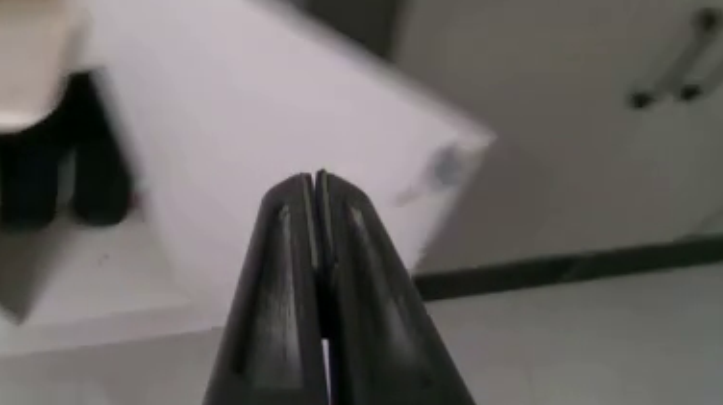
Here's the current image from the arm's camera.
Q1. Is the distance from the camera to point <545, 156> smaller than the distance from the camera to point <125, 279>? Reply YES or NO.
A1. YES

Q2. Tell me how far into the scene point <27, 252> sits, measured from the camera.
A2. about 93.8 cm

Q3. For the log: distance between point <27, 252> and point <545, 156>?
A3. about 76.7 cm

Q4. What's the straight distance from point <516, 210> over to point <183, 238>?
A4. about 41.8 cm

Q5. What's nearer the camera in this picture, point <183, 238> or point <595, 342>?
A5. point <183, 238>

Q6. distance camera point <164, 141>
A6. about 50.7 cm

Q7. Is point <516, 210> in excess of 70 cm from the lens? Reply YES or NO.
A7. YES

